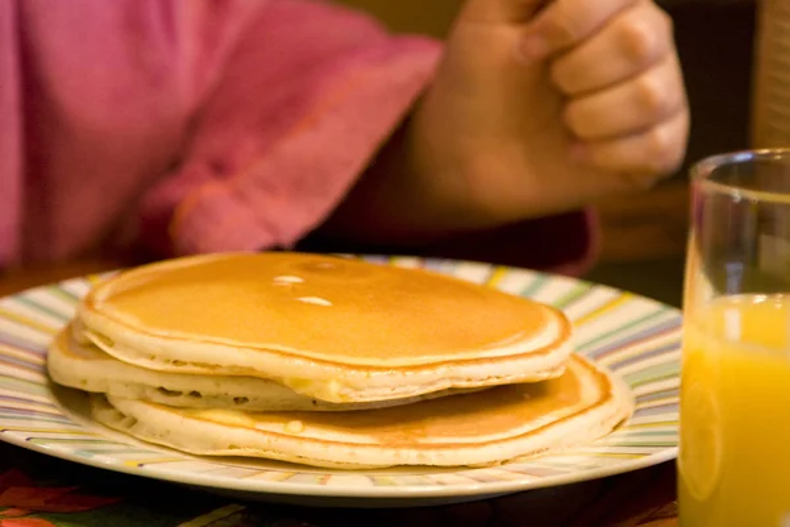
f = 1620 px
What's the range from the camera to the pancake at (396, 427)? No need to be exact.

41 centimeters.

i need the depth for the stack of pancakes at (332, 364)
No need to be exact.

40 centimeters.

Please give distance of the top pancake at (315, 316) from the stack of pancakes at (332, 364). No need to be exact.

3 centimeters.

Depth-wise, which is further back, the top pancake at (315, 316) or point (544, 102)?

Point (544, 102).

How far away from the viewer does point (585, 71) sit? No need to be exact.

58 centimeters.

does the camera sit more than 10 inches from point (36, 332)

Yes.

